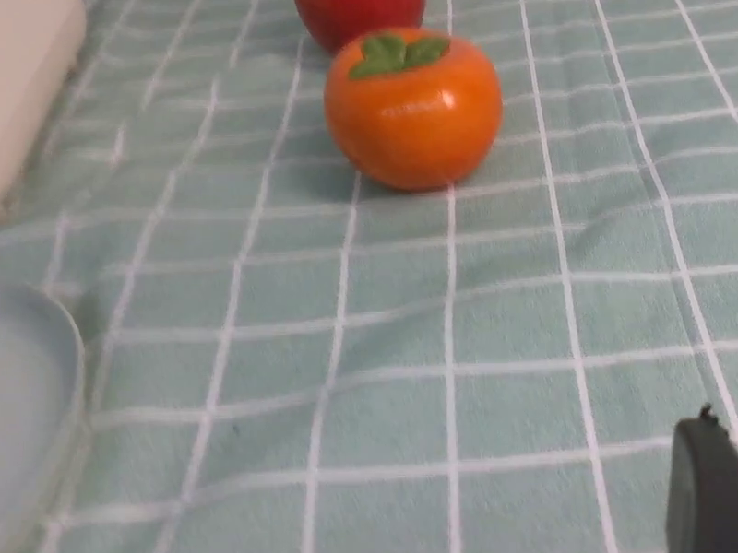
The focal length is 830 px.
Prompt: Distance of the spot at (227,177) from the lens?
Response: Around 45.0 cm

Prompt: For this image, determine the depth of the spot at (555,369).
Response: Around 30.2 cm

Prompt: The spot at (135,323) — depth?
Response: Around 37.5 cm

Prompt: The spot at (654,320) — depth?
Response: Around 30.7 cm

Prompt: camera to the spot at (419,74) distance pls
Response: Around 37.4 cm

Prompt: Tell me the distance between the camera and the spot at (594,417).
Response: Around 28.1 cm

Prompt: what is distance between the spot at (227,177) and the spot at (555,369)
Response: Around 22.2 cm

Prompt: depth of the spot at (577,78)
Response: Around 45.8 cm

